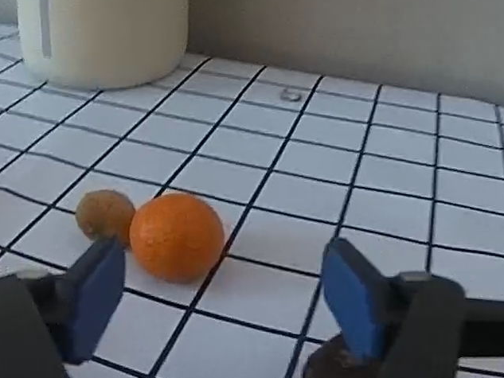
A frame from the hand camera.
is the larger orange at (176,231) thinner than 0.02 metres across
No.
